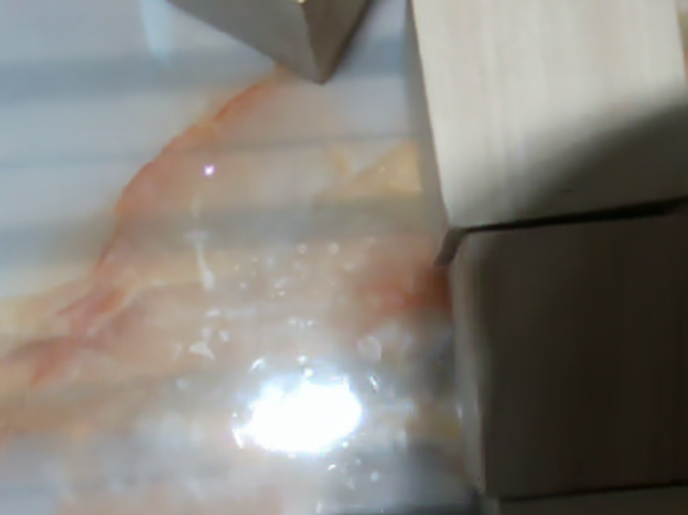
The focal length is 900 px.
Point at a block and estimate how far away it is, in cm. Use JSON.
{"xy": [590, 299], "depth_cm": 20.4}
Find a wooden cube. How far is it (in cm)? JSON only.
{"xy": [550, 103], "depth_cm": 20.4}
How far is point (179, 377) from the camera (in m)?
0.255
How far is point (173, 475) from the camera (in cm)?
25.4
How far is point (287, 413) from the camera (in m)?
0.257
